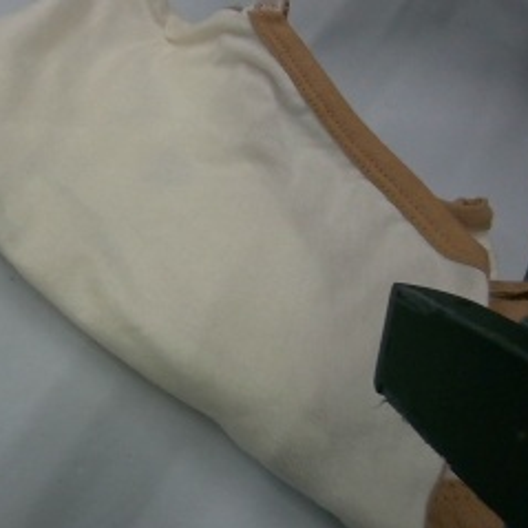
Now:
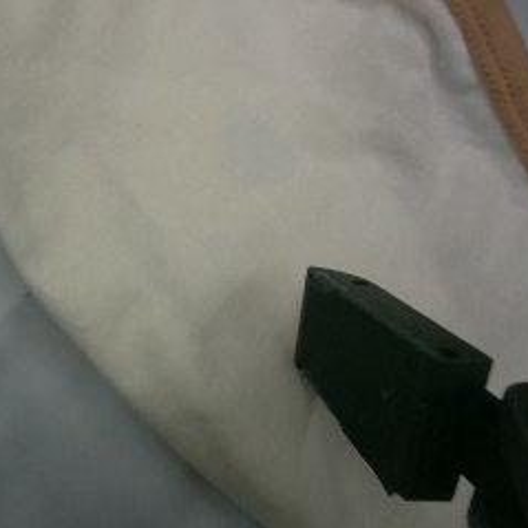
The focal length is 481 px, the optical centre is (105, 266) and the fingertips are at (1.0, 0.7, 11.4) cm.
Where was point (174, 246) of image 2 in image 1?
[111, 229]
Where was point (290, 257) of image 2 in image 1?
[194, 228]
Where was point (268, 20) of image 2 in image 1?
[167, 82]
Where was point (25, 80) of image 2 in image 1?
[0, 134]
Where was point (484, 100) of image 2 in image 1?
[314, 117]
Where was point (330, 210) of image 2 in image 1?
[220, 200]
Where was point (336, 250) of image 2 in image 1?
[224, 221]
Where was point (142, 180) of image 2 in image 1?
[86, 191]
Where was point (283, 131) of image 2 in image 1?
[183, 152]
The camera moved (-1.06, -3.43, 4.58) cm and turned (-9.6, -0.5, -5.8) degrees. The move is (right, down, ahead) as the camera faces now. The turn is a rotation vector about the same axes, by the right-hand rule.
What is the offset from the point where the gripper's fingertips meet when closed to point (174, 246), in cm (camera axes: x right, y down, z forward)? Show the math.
Same point in image 1: (111, 229)
Lens distortion: small
Corrected for the turn = (111, 229) rotated by (9.6, 0.5, 5.8) degrees = (123, 147)
Shift in y = 147 - 246 = -99 px
Pixels from centre = 147 - 266 = -119 px
Depth = (focal length · move down - pixels from centre · move ahead) / shift = (481 · (-3.43) - (-119) · 4.58) / (-99) = (-1649.83 - (-545.02)) / (-99) = -1104.81 / (-99) = 11.2 cm
Right of the camera = (x - centre x) · depth / focal length = (174 - 105) · 11.2 / 481 = 1.6 cm
Down from the camera = (y - centre y) · depth / focal length = (246 - 266) · 11.2 / 481 = -0.5 cm
From the fingertips = (right, down, depth) - fingertips = (1.6, -0.5, 11.2) - (1.0, 0.7, 11.4) = (0.6, -1.2, -0.2) cm
Between the fingers? maybe
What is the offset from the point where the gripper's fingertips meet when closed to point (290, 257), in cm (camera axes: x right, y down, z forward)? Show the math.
Same point in image 1: (194, 228)
Lens distortion: small
Corrected for the turn = (194, 228) rotated by (9.6, 0.5, 5.8) degrees = (208, 155)
Shift in y = 155 - 257 = -102 px
Pixels from centre = 155 - 266 = -111 px
Depth = (focal length · move down - pixels from centre · move ahead) / shift = (481 · (-3.43) - (-111) · 4.58) / (-102) = (-1649.83 - (-508.38)) / (-102) = -1141.45 / (-102) = 11.2 cm
Right of the camera = (x - centre x) · depth / focal length = (290 - 105) · 11.2 / 481 = 4.3 cm
Down from the camera = (y - centre y) · depth / focal length = (257 - 266) · 11.2 / 481 = -0.2 cm
From the fingertips = (right, down, depth) - fingertips = (4.3, -0.2, 11.2) - (1.0, 0.7, 11.4) = (3.3, -0.9, -0.2) cm
Between the fingers? maybe
